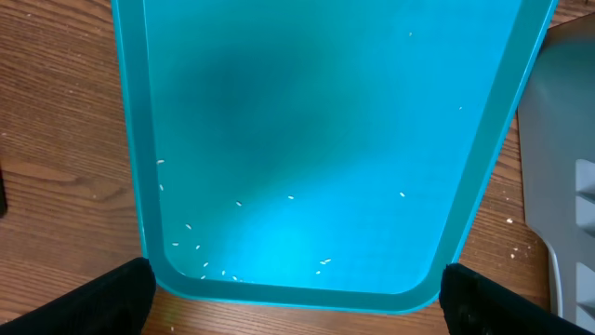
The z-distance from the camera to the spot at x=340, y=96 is 9.6 inches.
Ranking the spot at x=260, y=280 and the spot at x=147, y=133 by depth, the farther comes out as the spot at x=260, y=280.
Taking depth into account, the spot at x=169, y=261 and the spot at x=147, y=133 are 5.3 inches apart.
